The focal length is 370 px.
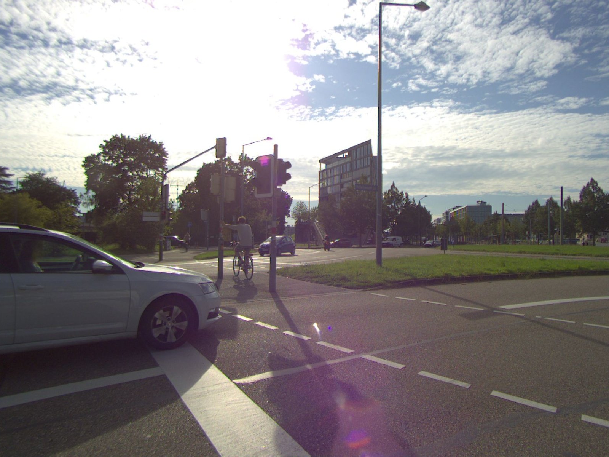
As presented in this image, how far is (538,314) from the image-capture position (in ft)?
22.0

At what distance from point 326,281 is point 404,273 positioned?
2332 mm

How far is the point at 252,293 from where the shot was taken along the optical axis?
8.40 meters

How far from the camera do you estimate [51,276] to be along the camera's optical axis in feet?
12.8

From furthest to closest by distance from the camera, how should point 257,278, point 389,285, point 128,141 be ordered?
point 128,141 → point 257,278 → point 389,285

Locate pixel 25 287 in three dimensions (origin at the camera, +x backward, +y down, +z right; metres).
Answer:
(-3.72, 0.57, -2.82)

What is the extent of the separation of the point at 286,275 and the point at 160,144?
66701 mm

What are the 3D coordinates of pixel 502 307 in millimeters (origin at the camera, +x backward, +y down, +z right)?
(-7208, 1451, 3765)

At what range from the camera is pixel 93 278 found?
412 centimetres

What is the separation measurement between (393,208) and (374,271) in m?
65.4

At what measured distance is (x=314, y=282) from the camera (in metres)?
10.4

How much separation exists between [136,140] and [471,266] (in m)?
69.5

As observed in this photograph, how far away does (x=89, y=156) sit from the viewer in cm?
6682

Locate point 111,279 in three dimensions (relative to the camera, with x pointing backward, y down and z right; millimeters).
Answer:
(-4238, 560, -2207)

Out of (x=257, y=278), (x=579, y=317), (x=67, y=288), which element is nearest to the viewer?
(x=67, y=288)

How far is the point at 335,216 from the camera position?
6456 cm

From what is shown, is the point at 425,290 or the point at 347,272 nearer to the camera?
the point at 425,290

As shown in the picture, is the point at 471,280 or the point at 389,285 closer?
the point at 389,285

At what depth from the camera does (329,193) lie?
6640cm

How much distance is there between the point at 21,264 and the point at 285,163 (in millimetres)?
6187

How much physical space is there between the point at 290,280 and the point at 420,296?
3727 mm

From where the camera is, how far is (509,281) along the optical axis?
10962 mm

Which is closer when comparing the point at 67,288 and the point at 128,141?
the point at 67,288
